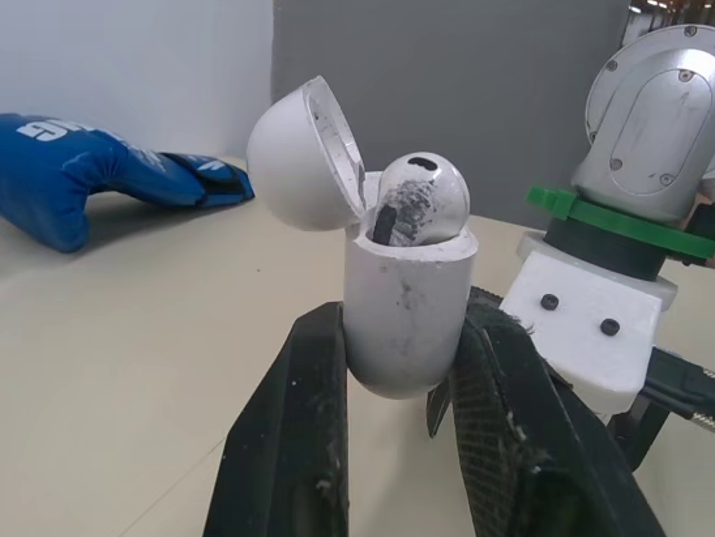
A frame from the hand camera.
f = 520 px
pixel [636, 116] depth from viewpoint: 19.1cm
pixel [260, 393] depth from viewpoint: 6.8cm
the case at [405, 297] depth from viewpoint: 7.4cm
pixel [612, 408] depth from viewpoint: 15.3cm
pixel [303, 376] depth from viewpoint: 6.9cm
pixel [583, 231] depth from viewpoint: 20.3cm
